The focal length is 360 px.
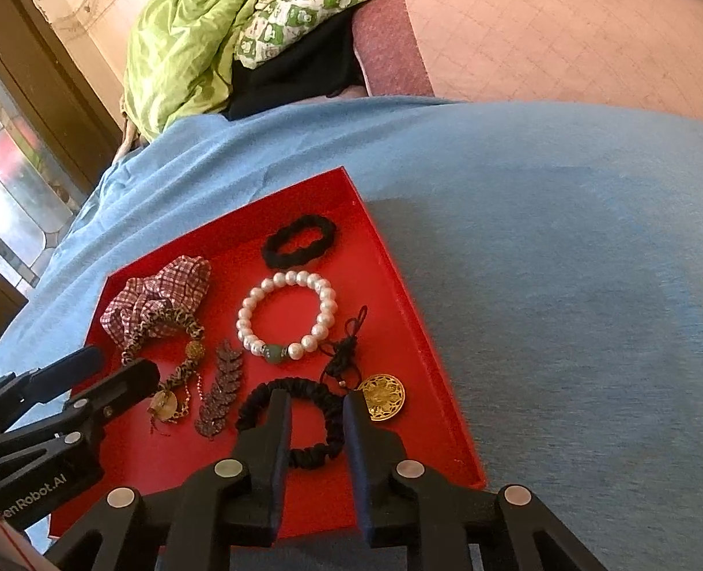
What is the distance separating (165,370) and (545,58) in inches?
20.72

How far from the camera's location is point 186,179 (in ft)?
1.347

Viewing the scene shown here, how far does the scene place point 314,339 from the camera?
0.640 ft

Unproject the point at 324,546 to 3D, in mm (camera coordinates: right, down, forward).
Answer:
(-9, 115, 125)

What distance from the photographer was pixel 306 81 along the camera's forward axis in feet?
1.650

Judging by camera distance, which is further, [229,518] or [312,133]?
[312,133]

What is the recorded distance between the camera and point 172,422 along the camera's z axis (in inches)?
7.42

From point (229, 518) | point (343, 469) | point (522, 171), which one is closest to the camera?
point (229, 518)

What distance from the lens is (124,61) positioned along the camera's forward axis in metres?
0.779

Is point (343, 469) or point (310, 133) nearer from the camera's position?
point (343, 469)

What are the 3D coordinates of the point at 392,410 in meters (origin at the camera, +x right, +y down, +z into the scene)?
(0.020, 0.058, 0.158)

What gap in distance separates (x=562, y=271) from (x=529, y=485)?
0.405 feet

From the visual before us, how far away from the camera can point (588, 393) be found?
13.6 centimetres

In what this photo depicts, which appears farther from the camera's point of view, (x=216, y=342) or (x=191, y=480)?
(x=216, y=342)

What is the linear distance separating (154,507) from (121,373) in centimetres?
9.9

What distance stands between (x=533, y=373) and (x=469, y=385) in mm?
33

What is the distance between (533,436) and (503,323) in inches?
2.51

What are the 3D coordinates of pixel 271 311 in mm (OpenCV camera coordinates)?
(-53, 17, 229)

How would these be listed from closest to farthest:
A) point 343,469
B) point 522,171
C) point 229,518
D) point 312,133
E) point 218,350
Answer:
point 229,518
point 343,469
point 218,350
point 522,171
point 312,133

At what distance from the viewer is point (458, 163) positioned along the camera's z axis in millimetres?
289

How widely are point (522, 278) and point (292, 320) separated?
14.3cm

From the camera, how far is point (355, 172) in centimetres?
32.5

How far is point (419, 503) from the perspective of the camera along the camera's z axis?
0.066 m
